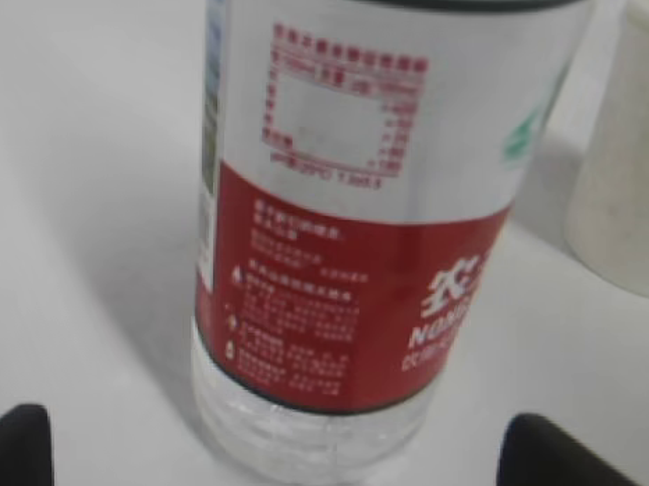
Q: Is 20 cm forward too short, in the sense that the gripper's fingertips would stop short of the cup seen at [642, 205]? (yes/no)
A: no
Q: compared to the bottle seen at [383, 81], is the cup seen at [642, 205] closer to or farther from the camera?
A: farther
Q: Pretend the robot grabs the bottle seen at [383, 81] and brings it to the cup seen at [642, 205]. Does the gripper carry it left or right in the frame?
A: right
